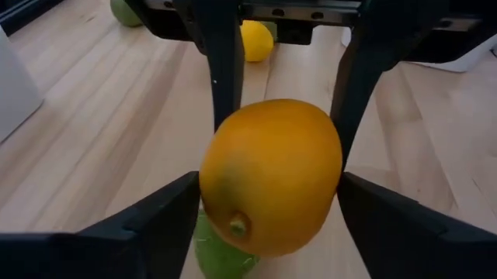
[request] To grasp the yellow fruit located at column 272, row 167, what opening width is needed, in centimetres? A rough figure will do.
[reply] 5 centimetres
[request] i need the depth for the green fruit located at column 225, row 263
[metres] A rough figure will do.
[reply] 0.16 metres
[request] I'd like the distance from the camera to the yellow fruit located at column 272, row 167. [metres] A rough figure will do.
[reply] 0.09 metres
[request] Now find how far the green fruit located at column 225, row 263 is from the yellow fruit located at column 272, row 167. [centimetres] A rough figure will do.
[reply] 10 centimetres
